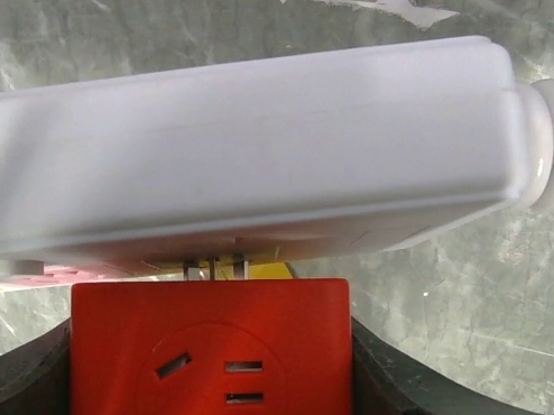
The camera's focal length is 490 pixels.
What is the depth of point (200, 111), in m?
0.08
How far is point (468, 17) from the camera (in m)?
0.18
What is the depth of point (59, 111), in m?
0.08
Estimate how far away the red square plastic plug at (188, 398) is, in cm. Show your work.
Actual size ≈ 5.9 cm
Edges: (71, 398), (351, 398)
Apparent size = 351 - 71 = 280 px
Depth = focal length × actual size / apparent size = 490 × 5.9 / 280 = 10.3 cm
